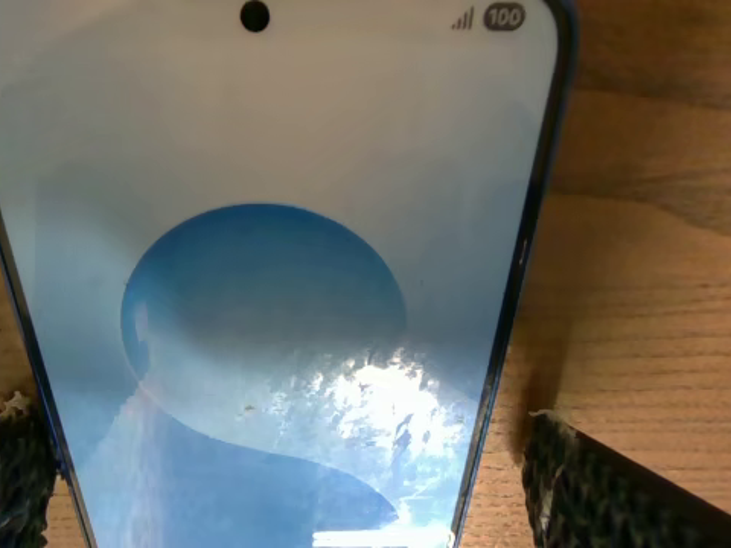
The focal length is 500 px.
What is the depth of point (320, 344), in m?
0.079
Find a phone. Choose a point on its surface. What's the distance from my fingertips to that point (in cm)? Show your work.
Where the fingertips would meet: pixel (292, 449), depth ≈ 9.5 cm
Phone: pixel (261, 162), depth ≈ 6.5 cm
Forward = object depth - fingertip depth = 6.5 - 9.5 = -3.0 cm
Right of the fingertips ≈ -0.4 cm
Down from the fingertips ≈ -4.9 cm
Total distance = √(forward² + right² + down²) = √((-3.0)² + (-0.4)² + (-4.9)²) = 5.8 cm
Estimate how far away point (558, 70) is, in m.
0.061
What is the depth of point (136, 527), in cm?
9.8
